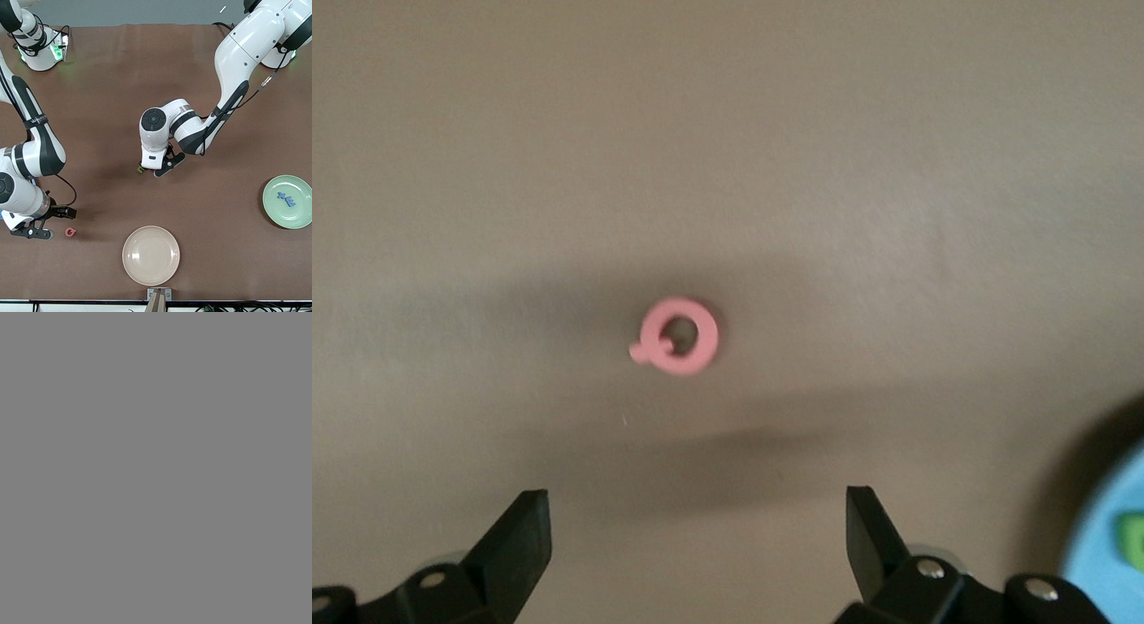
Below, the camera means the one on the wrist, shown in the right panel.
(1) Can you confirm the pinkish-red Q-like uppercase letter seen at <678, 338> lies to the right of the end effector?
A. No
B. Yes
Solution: A. No
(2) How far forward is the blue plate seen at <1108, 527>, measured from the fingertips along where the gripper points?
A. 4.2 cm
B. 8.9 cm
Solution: A. 4.2 cm
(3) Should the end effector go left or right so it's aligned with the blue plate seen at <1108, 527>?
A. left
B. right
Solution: B. right
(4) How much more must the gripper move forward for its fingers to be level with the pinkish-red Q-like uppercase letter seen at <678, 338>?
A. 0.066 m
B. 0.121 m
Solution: A. 0.066 m
